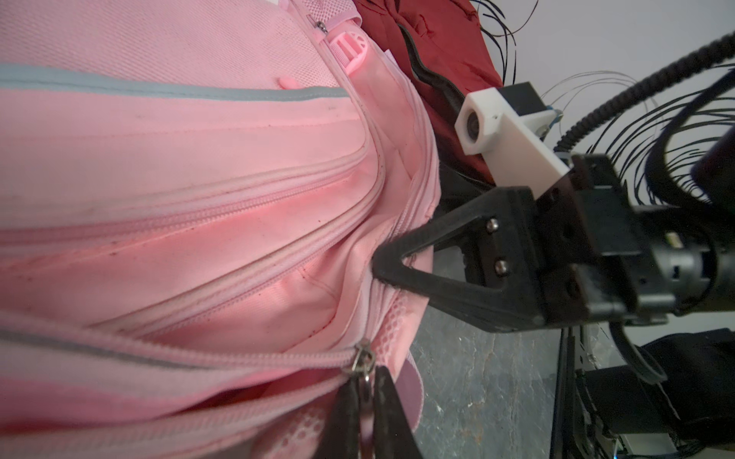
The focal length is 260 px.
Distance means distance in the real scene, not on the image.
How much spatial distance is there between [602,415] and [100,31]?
0.49 metres

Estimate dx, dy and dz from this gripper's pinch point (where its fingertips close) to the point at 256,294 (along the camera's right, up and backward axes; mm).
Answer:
(-44, 27, -7)

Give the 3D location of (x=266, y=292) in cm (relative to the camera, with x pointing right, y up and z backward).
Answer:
(-4.1, -2.4, -10.6)

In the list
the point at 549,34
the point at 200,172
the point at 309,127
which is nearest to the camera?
the point at 200,172

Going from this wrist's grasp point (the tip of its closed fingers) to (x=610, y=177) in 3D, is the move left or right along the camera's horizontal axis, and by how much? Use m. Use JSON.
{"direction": "right", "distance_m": 0.111}

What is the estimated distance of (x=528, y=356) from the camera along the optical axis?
0.30m

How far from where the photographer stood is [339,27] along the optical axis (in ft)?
0.73

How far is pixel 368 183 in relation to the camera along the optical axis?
161 mm

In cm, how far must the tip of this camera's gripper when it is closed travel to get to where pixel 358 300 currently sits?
2.8

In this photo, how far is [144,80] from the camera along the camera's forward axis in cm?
10.4

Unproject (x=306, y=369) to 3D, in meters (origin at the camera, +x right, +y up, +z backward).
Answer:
(-0.021, -0.045, -0.090)

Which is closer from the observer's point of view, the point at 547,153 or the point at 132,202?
the point at 132,202

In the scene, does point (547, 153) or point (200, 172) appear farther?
point (547, 153)

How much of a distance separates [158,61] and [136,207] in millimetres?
69

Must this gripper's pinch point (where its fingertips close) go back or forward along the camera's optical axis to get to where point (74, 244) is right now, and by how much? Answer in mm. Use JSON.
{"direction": "back", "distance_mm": 19}

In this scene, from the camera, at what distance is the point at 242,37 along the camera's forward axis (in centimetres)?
14.8

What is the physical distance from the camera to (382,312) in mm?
116

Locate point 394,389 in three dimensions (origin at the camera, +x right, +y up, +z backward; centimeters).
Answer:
(0.9, -4.5, -7.9)

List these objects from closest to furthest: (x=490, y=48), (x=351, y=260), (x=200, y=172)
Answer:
(x=200, y=172)
(x=351, y=260)
(x=490, y=48)

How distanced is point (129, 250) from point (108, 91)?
5.7 centimetres

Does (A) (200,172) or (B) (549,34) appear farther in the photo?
(B) (549,34)

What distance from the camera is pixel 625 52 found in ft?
1.49

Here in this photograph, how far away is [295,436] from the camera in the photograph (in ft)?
0.27

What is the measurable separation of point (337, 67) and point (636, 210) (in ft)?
0.67

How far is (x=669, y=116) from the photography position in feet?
1.39

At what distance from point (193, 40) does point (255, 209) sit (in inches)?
3.46

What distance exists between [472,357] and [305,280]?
0.19m
